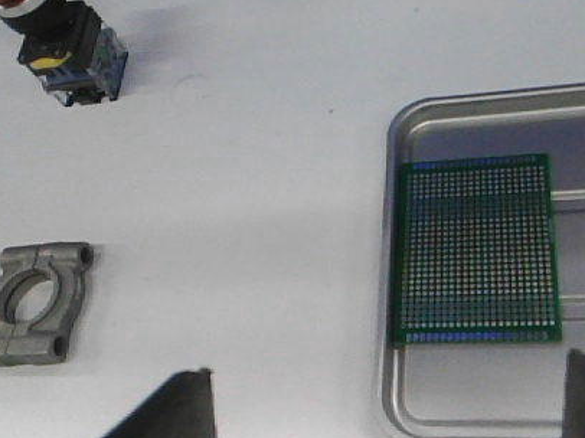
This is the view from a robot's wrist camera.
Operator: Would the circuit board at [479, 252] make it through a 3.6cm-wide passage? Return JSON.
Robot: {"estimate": false}
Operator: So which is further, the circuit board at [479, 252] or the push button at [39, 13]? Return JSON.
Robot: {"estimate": "push button"}
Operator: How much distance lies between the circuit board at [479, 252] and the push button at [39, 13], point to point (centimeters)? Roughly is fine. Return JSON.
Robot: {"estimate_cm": 22}
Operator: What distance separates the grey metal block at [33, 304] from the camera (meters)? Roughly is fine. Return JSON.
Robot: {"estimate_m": 0.30}
